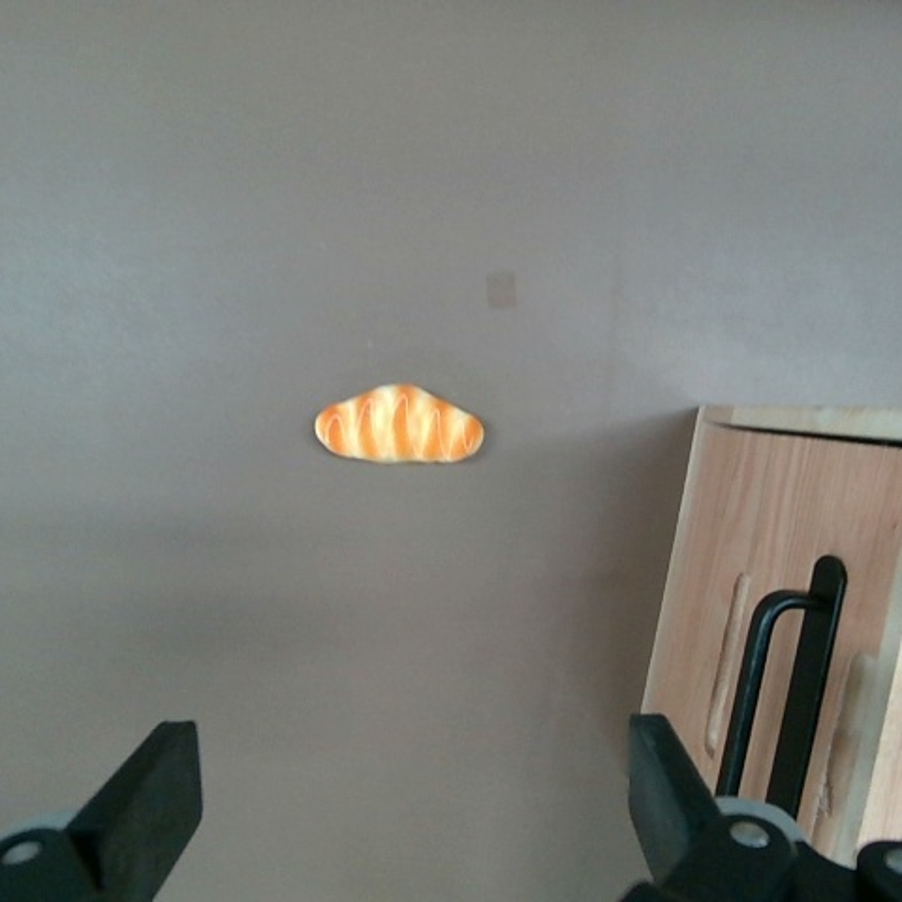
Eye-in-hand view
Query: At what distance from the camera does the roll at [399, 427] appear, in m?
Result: Approximately 0.579 metres
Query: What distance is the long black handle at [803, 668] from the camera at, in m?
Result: Approximately 0.367 metres
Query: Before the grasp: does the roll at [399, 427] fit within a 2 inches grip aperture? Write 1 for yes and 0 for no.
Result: 0
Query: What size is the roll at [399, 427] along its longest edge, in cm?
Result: Approximately 13.5 centimetres
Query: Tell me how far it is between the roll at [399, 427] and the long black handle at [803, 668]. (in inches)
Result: Approximately 13.2 inches
